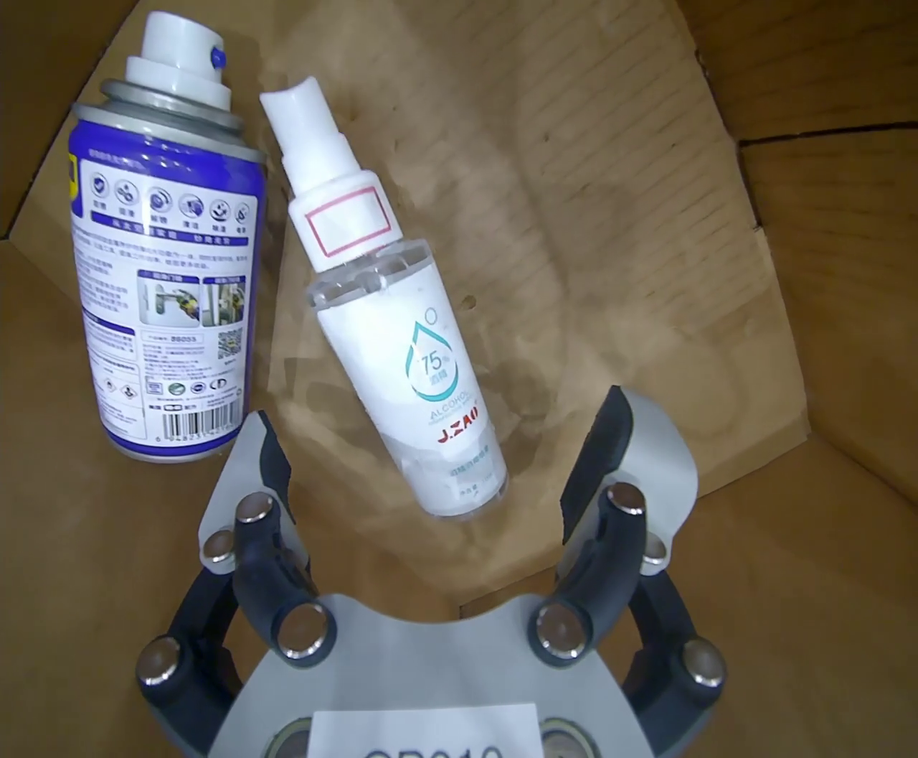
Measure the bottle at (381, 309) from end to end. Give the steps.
Real size ≈ 13.3 cm
Edges: (299, 84), (457, 515)
Apparent size = √((457 - 299)² + (515 - 84)²) = 459 px
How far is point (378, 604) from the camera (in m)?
0.17
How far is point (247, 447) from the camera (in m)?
0.10
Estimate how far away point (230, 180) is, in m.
0.08
